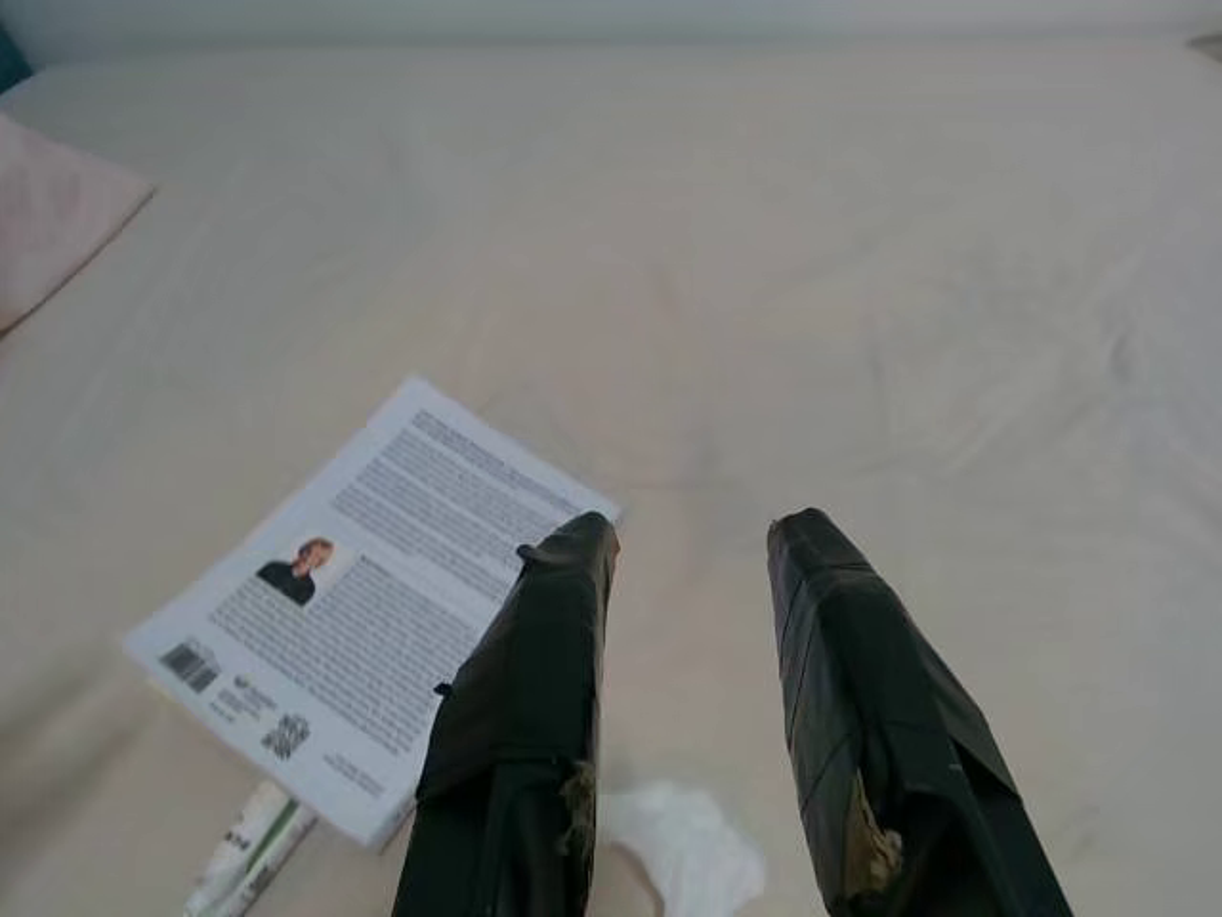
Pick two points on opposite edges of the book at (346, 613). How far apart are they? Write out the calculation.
Physical span ≈ 20.0 cm
Edges: (244, 758), (483, 421)
Span in the image = √((483 − 244)² + (758 − 421)²) = 413 px
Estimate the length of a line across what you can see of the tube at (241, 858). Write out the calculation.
Physical span ≈ 2.6 cm
Edges: (219, 842), (270, 880)
Span in the image = √((270 − 219)² + (880 − 842)²) = 64 px
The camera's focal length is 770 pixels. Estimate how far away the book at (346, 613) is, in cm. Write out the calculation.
Distance from the camera = focal length × physical span / span in the image = 770 × 20.0 / 413 = 37.3 cm
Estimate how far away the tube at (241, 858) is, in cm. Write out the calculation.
Distance from the camera = focal length × physical span / span in the image = 770 × 2.6 / 64 = 31.3 cm
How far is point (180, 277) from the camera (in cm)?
61.0
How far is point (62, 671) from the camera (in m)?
0.39
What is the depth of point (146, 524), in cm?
44.6
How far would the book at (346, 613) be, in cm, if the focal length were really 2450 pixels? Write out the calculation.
Distance from the camera = focal length × physical span / span in the image = 2450 × 20.0 / 413 = 118.6 cm
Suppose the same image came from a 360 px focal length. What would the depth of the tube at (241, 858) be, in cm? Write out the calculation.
Distance from the camera = focal length × physical span / span in the image = 360 × 2.6 / 64 = 14.6 cm
